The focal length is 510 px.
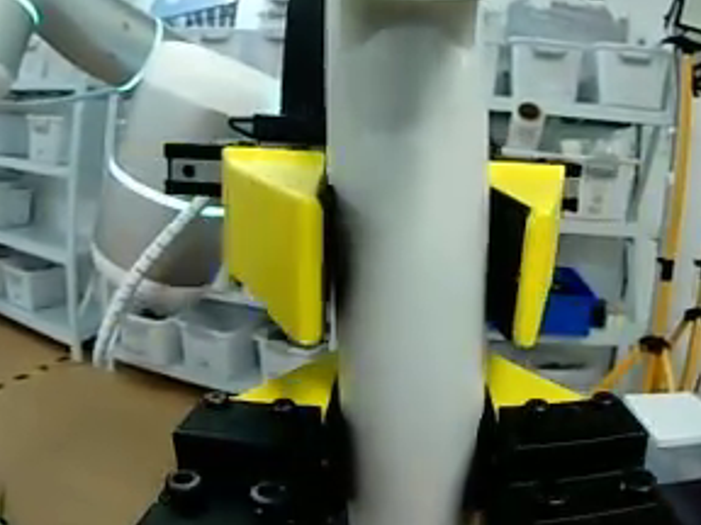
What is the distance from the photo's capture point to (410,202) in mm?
67

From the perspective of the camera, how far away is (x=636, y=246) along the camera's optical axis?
6.714 ft

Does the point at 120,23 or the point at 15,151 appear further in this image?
the point at 15,151

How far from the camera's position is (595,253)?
218.3 centimetres

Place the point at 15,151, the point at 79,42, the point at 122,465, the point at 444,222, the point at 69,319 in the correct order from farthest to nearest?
the point at 15,151 > the point at 69,319 > the point at 122,465 > the point at 79,42 > the point at 444,222

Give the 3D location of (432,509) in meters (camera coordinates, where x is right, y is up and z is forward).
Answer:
(0.013, -0.044, 0.082)

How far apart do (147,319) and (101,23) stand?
185.6 centimetres

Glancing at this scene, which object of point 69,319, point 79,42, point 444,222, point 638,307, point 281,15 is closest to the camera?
point 444,222

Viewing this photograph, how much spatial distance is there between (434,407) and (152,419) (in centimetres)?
216.3

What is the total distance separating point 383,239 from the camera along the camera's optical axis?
0.069m

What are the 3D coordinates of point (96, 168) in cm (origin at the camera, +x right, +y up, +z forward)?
(-138.8, 44.6, 251.1)

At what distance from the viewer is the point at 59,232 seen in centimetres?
280.9

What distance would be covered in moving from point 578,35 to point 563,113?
26.71 inches

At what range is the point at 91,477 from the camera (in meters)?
1.501

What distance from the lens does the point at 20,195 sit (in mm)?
2651

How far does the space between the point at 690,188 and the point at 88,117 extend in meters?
3.026

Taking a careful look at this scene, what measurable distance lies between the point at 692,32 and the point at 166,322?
2365 millimetres

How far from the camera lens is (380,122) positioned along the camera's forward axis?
0.210 feet

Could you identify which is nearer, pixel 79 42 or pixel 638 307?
pixel 79 42

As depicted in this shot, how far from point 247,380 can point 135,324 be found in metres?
0.556

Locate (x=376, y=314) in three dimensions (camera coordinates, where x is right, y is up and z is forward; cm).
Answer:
(0.4, -0.7, 7.3)

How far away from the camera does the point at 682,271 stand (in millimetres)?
2053

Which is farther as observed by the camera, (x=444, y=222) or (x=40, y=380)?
(x=40, y=380)
